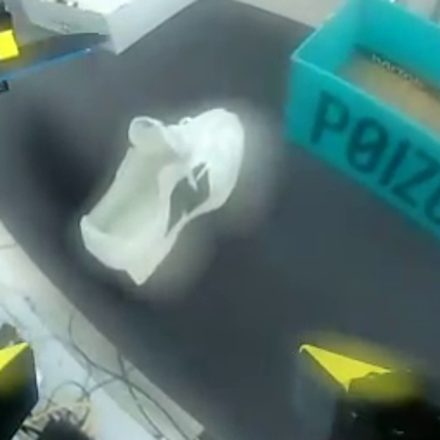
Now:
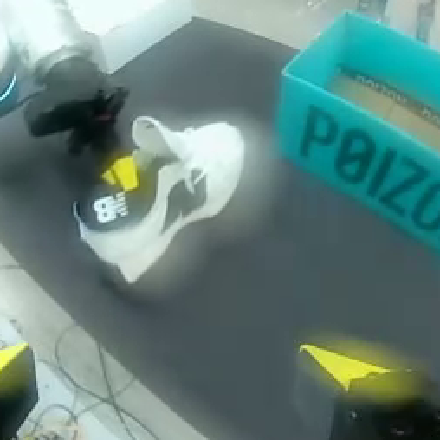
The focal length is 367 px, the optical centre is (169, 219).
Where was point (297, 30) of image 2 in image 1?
[311, 5]
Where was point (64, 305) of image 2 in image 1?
[71, 294]
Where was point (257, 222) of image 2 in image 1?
[265, 210]
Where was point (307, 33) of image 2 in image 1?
[321, 11]
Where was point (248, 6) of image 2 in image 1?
out of view
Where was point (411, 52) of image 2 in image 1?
[427, 37]
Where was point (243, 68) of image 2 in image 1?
[254, 46]
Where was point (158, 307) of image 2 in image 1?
[164, 297]
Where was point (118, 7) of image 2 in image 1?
out of view
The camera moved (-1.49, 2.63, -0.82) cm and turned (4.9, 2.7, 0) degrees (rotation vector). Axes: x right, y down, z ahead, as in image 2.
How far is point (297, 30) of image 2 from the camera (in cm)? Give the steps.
In image 1: (311, 5)
Lens distortion: too large to triangulate
Depth by eye: about 212.3 cm
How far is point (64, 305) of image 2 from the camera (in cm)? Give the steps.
In image 1: (71, 294)
Lens distortion: too large to triangulate
Depth by eye: about 47.8 cm
